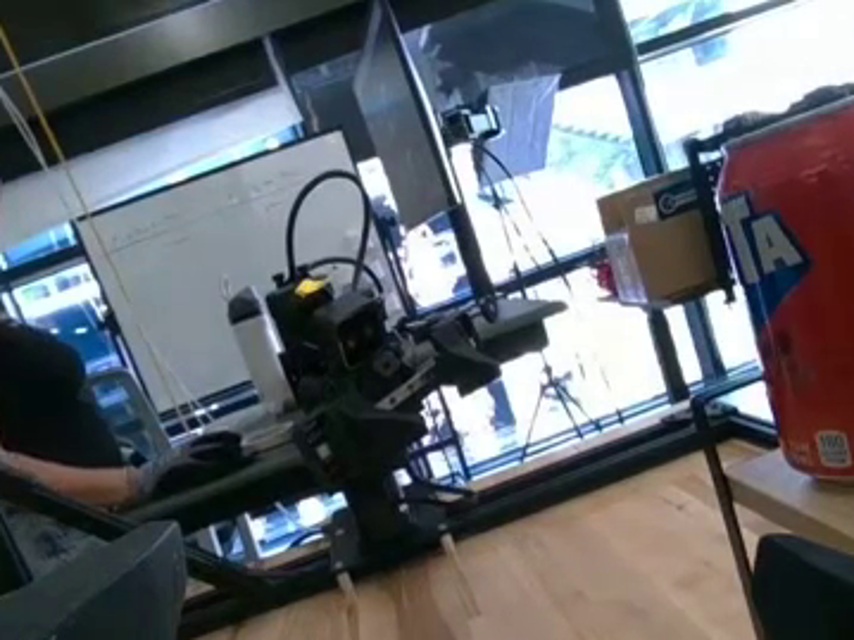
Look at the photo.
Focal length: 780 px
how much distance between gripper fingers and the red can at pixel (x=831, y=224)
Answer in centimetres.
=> I estimate 19.0 cm.
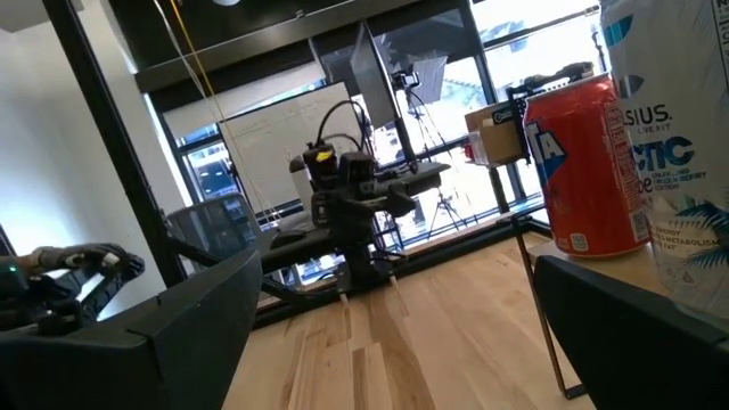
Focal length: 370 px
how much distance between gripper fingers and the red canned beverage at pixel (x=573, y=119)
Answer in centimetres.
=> I estimate 19.4 cm.
